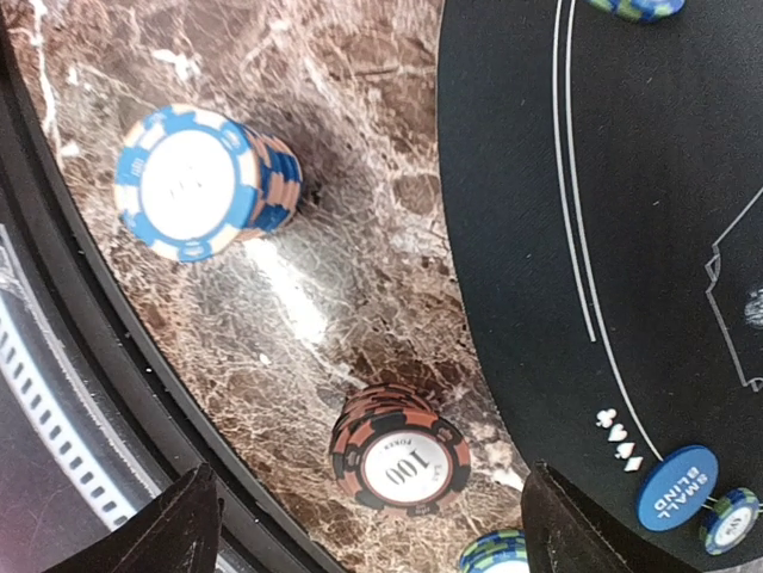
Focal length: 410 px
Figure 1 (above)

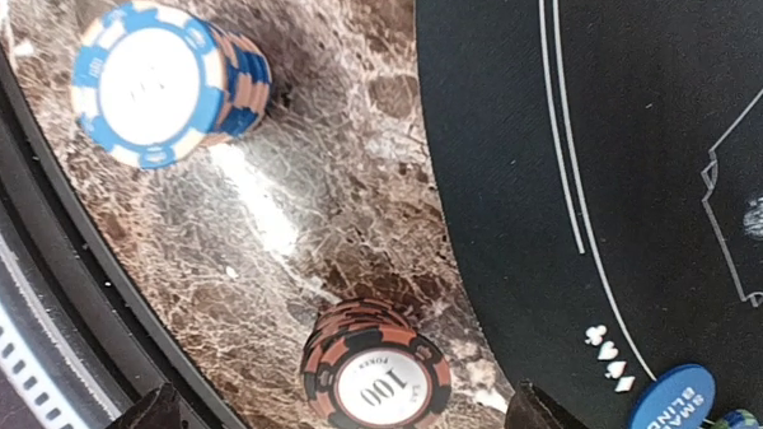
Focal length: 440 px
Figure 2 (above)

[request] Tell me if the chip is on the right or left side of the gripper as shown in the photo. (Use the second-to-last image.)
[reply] left
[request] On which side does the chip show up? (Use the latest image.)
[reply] left
